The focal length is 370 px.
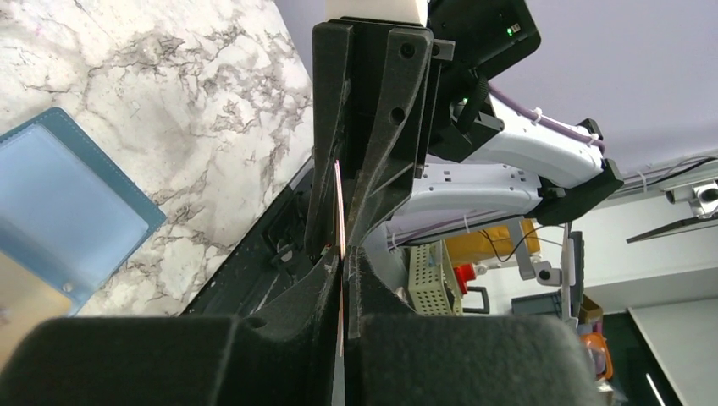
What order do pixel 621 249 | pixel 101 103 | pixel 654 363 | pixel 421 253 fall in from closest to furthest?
pixel 101 103
pixel 421 253
pixel 654 363
pixel 621 249

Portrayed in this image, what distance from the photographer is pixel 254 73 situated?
51.1 cm

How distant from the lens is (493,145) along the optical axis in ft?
1.164

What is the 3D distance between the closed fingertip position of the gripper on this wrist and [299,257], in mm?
345

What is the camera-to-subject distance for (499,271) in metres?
2.987

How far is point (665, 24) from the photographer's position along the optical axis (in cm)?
56.1

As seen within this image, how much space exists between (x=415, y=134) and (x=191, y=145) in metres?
0.255

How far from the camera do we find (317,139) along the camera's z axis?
0.659 feet

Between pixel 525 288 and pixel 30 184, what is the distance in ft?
9.928

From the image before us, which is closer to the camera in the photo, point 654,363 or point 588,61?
point 588,61

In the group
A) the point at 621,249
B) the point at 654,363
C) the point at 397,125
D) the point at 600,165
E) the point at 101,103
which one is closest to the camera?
the point at 397,125

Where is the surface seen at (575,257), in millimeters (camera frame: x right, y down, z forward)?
(360, 84, 617)

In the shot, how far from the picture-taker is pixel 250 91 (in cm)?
49.1

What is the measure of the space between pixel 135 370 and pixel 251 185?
43.1cm

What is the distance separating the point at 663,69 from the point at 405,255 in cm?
62.3

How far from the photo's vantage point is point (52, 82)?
25.9cm

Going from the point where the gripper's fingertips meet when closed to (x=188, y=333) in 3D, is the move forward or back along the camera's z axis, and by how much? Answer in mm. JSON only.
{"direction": "back", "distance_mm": 116}

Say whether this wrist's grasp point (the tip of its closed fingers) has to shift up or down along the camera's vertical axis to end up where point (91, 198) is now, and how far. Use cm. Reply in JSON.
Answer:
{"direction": "up", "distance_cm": 2.5}

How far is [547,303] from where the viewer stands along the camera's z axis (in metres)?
2.573

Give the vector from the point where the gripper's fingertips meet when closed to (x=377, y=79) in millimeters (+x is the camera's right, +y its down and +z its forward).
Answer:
(15, -91, 57)

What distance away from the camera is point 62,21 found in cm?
27.8

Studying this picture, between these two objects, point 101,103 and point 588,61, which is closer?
point 101,103

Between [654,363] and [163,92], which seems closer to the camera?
[163,92]

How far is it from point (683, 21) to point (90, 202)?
2.601ft

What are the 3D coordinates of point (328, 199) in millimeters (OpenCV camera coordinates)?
(-18, -5, 196)

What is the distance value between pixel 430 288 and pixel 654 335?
8.464ft

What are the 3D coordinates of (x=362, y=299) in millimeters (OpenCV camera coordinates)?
(0, 22, 88)
